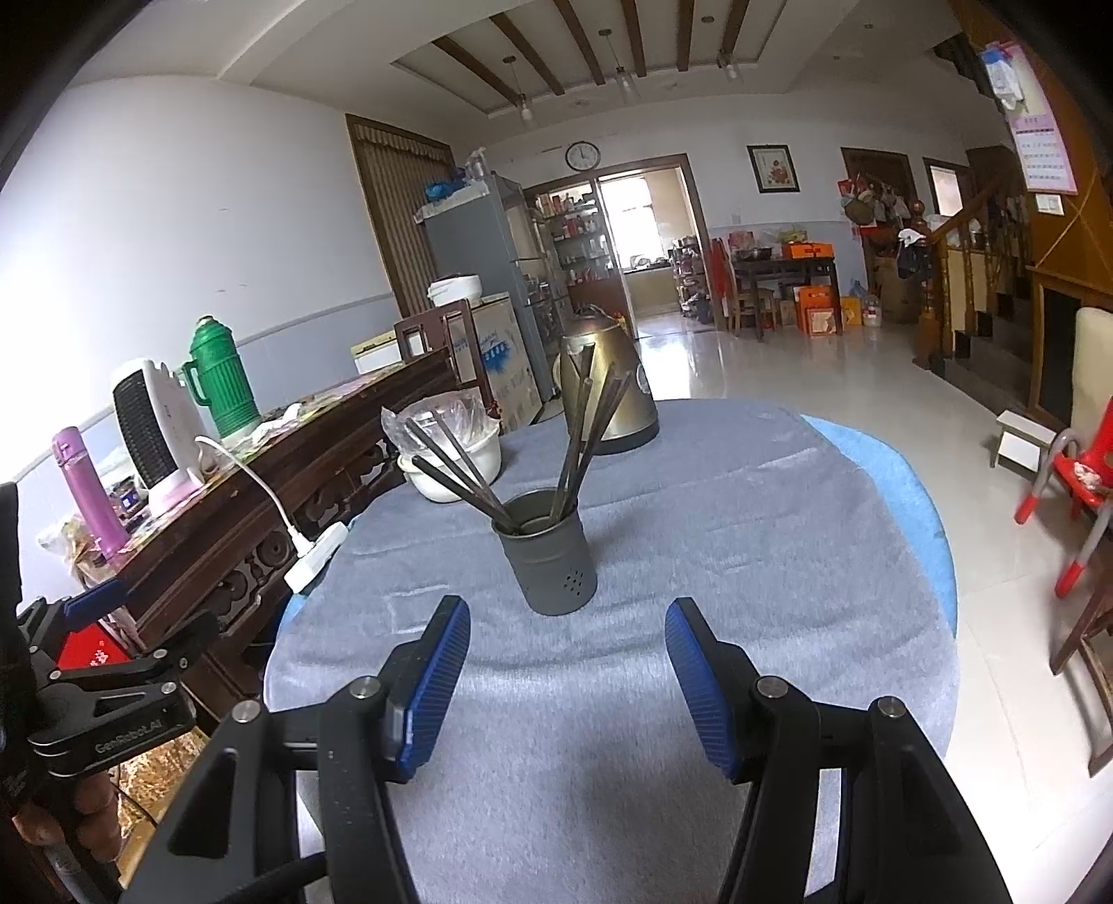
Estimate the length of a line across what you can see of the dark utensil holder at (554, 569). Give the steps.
Physical size ≈ 12.2 cm
Opposite edges: (523, 493), (576, 609)
Apparent size = √((576 - 523)² + (609 - 493)²) = 128 px
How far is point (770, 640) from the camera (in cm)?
30.0
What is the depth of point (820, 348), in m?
2.92
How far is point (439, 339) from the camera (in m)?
1.70
